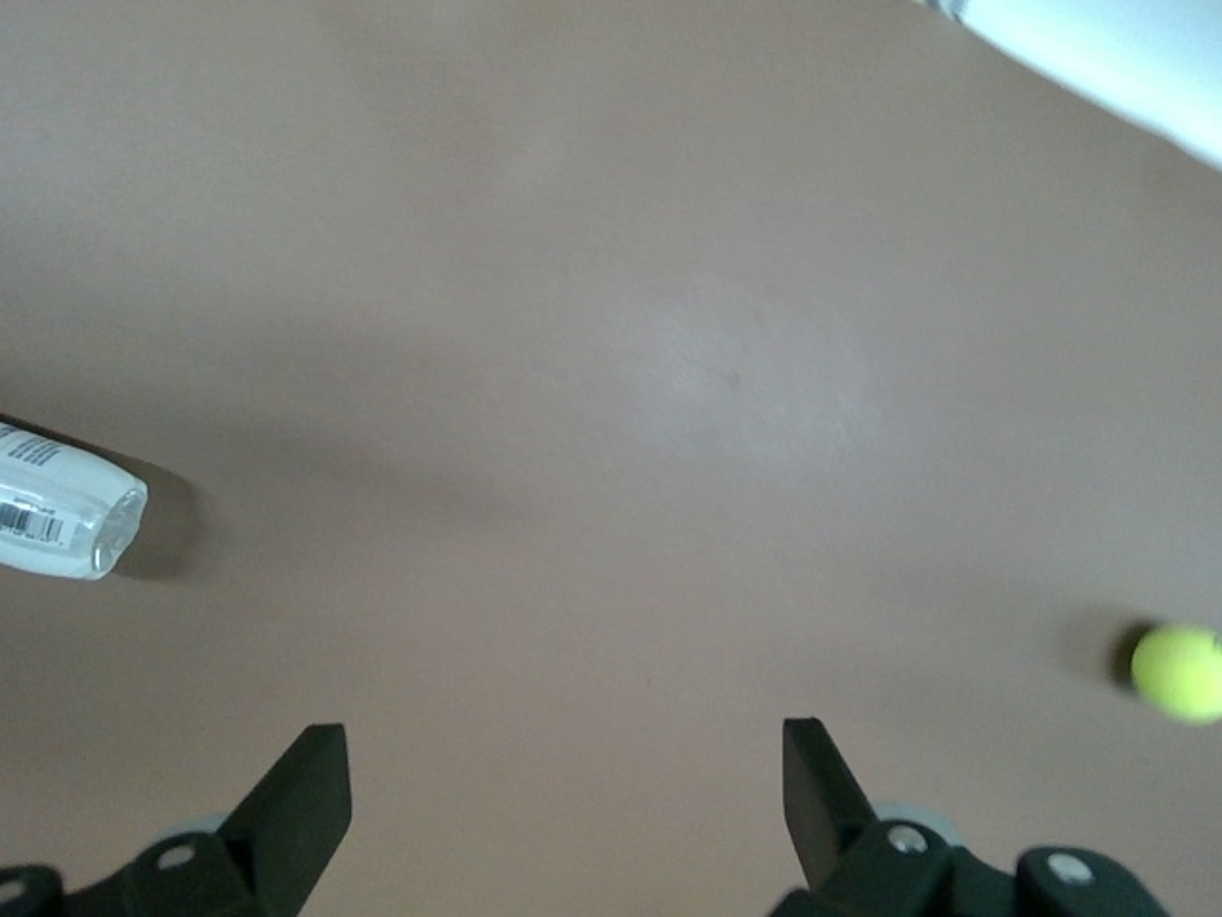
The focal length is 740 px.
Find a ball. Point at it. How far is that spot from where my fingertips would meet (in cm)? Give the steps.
Where the fingertips would meet: at (567, 730), depth ~ 16.4 cm
Ball: at (1177, 660), depth ~ 54.3 cm
Ahead = object depth - fingertip depth = 54.3 - 16.4 = 37.9 cm
Right of the fingertips ~ 42.7 cm
Down from the fingertips ~ 8.7 cm
Straight-line distance = sqrt(ahead**2 + right**2 + down**2) = sqrt(37.9**2 + 42.7**2 + 8.7**2) = 57.8 cm
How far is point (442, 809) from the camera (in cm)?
53.2
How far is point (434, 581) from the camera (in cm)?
50.5
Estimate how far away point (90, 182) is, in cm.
43.7
